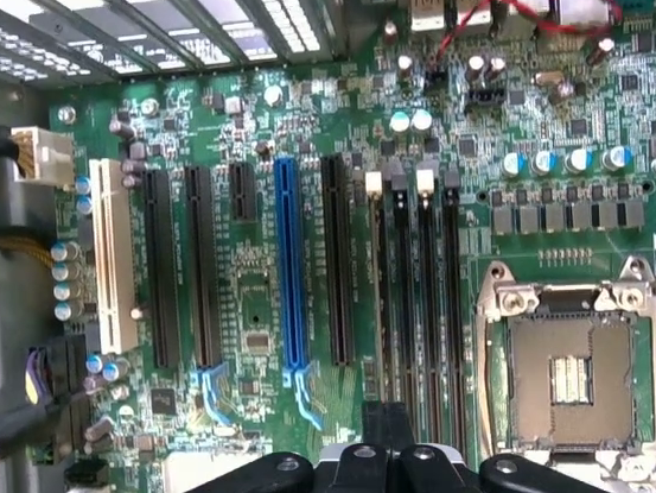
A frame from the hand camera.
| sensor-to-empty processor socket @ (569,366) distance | 19.3 cm |
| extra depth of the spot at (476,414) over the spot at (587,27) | 3.3 cm |
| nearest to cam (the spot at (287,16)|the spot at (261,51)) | The spot at (287,16) |
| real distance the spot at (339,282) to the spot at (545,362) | 9.4 cm |
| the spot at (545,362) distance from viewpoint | 19.4 cm |
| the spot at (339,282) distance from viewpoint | 20.4 cm |
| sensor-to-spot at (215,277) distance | 21.6 cm |
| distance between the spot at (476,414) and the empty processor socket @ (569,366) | 4.4 cm |
